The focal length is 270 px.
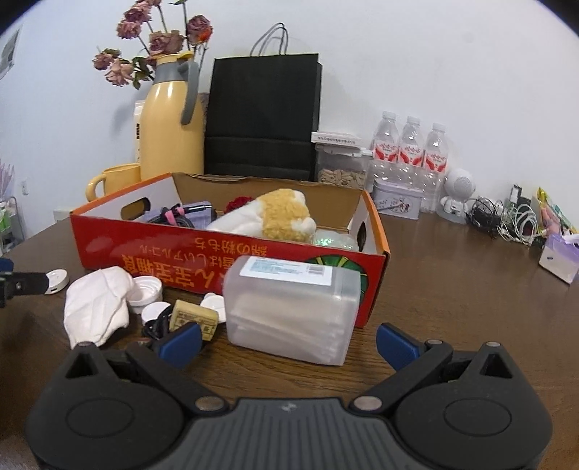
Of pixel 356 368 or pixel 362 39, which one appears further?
pixel 362 39

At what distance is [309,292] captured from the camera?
0.156 metres

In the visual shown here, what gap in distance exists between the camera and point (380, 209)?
52.9 cm

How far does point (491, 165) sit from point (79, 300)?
0.855 meters

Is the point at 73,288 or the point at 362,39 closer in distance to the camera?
the point at 73,288

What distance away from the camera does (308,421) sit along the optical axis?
0.049 m

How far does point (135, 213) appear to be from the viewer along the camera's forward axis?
13.25 inches

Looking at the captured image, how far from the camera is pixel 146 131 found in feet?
1.399

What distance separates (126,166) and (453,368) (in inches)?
26.38

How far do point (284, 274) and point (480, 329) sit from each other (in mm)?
214

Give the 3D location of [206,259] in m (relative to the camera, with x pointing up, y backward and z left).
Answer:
(0.001, -0.209, 0.067)

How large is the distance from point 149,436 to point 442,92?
75.5 cm

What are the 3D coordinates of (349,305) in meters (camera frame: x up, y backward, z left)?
(-0.026, -0.152, -0.034)

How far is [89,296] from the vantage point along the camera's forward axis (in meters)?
0.188

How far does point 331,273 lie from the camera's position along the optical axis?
164 millimetres

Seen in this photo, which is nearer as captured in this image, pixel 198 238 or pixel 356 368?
pixel 356 368

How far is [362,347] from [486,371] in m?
0.134

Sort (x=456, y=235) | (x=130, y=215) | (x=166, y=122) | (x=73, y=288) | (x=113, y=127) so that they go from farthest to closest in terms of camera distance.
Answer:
1. (x=113, y=127)
2. (x=456, y=235)
3. (x=166, y=122)
4. (x=130, y=215)
5. (x=73, y=288)

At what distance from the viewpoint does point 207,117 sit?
0.541m

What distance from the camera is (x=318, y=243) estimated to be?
0.242 metres

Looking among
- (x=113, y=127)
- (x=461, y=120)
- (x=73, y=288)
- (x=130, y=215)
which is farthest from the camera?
(x=113, y=127)

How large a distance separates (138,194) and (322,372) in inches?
13.44

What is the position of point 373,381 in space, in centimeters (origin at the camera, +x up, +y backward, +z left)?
(-8.5, -16.9, -5.8)
